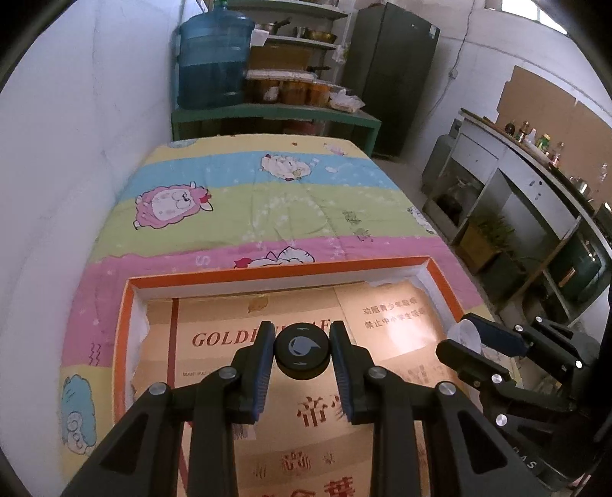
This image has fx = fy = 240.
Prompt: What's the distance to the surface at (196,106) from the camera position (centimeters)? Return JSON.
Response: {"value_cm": 61.5}

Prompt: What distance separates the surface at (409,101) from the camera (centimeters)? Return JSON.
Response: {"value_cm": 150.7}

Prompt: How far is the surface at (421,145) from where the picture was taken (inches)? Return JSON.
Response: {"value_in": 69.4}

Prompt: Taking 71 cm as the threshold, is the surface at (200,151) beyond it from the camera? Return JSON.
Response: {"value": false}

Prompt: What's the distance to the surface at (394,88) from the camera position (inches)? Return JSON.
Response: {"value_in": 55.0}

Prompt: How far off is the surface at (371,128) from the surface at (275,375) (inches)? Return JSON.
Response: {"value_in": 38.5}

